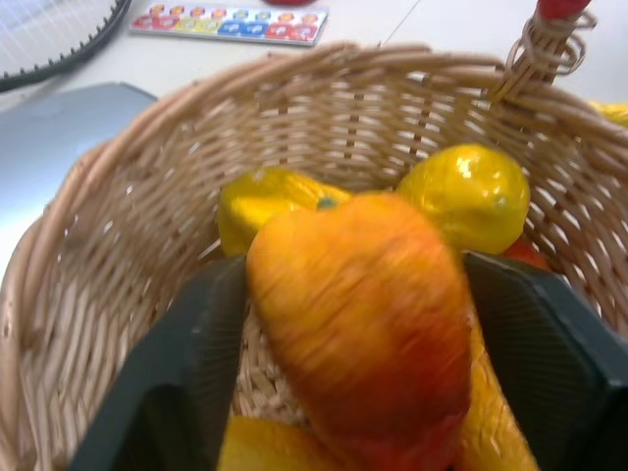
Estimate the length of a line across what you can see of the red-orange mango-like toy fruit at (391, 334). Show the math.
Physical size ≈ 4.4 cm
Edge pixels: (280, 365), (471, 312)
Apparent size = √((471 − 280)² + (365 − 312)²) = 198 px
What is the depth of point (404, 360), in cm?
7.7
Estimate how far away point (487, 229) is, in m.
0.139
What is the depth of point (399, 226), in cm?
8.8
